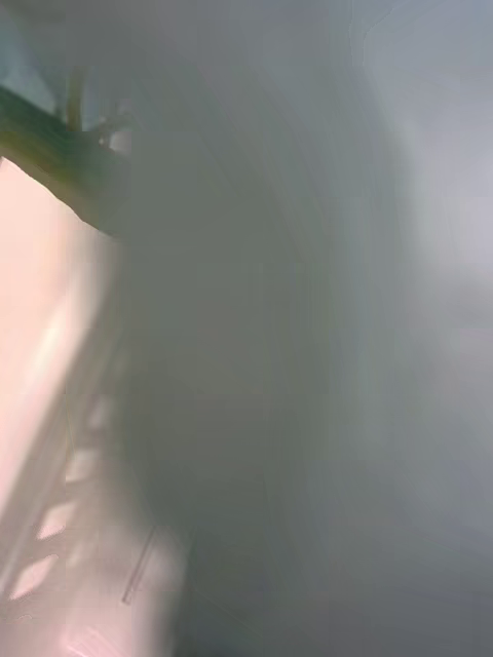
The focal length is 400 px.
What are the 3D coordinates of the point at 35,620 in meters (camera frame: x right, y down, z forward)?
(-0.102, 0.143, 0.195)

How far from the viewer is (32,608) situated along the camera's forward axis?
18.9 centimetres

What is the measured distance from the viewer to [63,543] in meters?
0.20

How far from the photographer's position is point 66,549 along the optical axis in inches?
7.87

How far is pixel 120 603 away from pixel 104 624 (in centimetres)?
1.5

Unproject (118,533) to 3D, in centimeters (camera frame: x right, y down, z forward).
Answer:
(-7.4, 12.1, 23.6)

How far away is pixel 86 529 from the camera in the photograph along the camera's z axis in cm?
21.4

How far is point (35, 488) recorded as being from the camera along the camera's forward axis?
6.43 inches

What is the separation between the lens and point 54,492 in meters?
0.18

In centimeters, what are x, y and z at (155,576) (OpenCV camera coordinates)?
(-5.2, 14.4, 23.2)

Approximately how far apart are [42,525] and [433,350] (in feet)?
0.75

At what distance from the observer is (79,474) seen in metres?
0.19

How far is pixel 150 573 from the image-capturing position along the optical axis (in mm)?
232

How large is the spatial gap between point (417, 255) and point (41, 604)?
11.21 inches

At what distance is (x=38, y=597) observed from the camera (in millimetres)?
191
